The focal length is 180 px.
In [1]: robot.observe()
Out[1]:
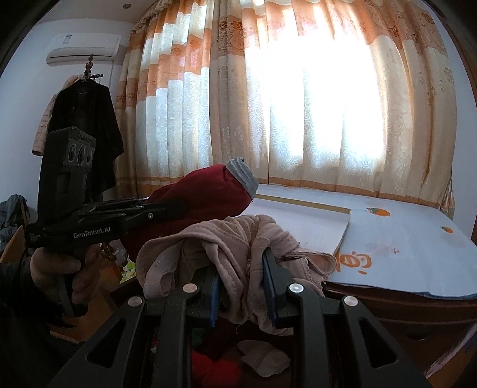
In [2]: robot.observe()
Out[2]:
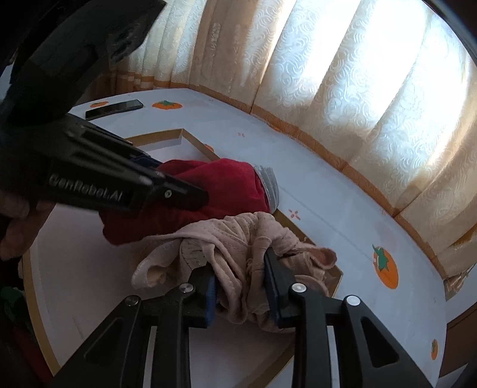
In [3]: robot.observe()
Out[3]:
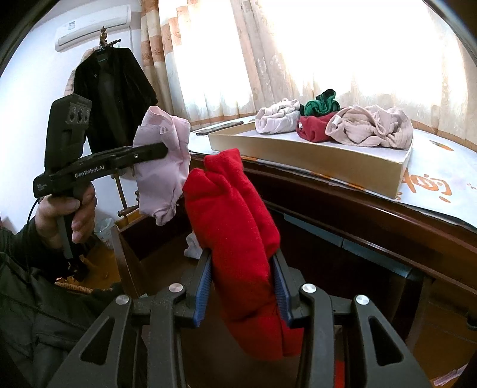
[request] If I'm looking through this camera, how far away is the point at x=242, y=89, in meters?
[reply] 0.803
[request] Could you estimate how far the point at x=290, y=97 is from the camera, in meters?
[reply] 0.661
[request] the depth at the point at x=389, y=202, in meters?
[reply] 0.109
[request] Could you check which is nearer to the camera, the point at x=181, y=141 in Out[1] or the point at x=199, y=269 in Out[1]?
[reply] point at x=199, y=269 in Out[1]
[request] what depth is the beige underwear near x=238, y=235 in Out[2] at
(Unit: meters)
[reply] 0.112
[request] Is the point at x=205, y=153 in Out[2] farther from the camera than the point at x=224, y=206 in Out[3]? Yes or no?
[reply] yes
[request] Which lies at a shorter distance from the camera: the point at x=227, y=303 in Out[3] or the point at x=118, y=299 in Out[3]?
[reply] point at x=118, y=299 in Out[3]
